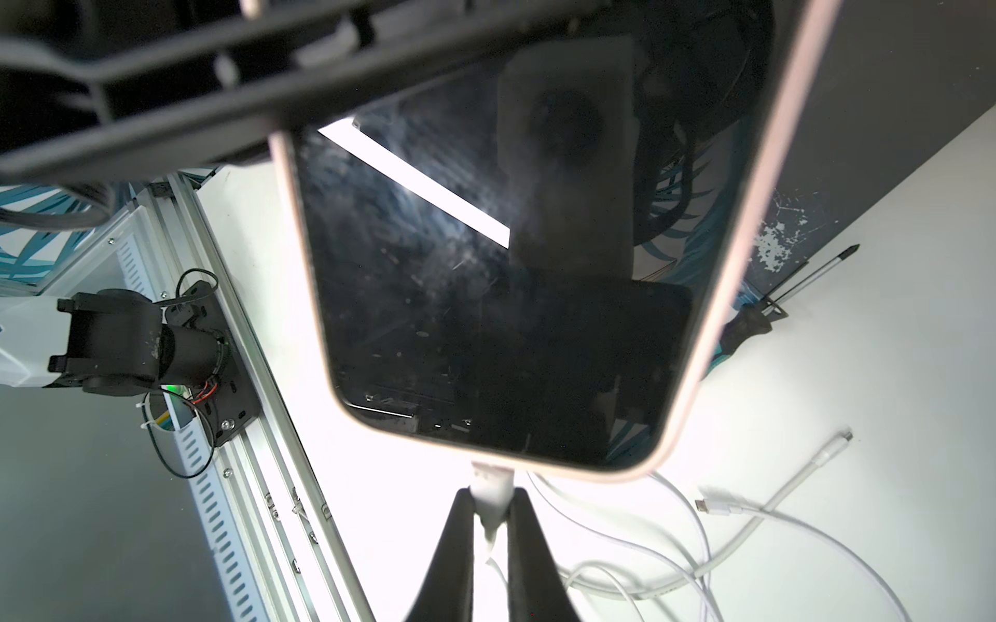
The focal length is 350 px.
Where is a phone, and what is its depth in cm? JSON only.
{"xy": [530, 206], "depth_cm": 5.9}
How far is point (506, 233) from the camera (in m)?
0.061
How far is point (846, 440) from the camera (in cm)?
27.7
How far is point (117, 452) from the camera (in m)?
0.447
